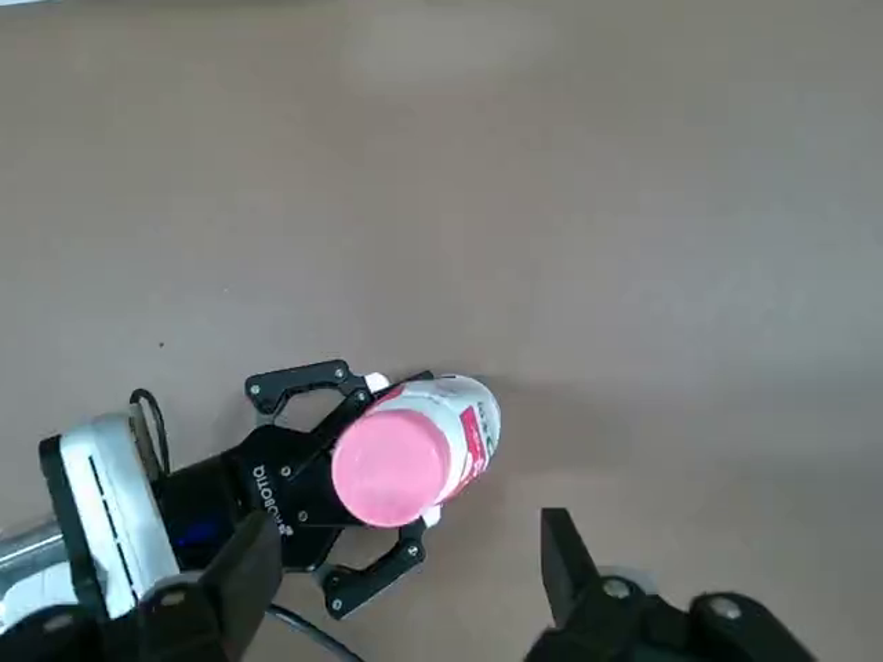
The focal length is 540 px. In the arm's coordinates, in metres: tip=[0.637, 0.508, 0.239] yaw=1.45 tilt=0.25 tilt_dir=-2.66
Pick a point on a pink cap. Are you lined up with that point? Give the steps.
Pink cap: at (391, 462)
Spot straight below the gripper: (430, 499)
Offset right in the picture ≈ -0.014 m
Offset up in the picture ≈ 0.012 m
Picture right, in the arm's axes = (cos(yaw), sin(yaw)) = (cos(1.45), sin(1.45)) = (0.121, 0.993)
Picture up, in the arm's axes = (-sin(yaw), cos(yaw)) = (-0.993, 0.121)
Move = offset right × picture right + offset up × picture up = -0.014 × (0.121, 0.993) + 0.012 × (-0.993, 0.121) = (-0.014, -0.012) m
Target = tip + move = (0.637, 0.508) + (-0.014, -0.012) = (0.623, 0.496) m
Distance to move = √((-0.014)² + (-0.012)²) = 0.018 m
Lined up (within 0.02 m)? 0.018 < 0.02, so yes
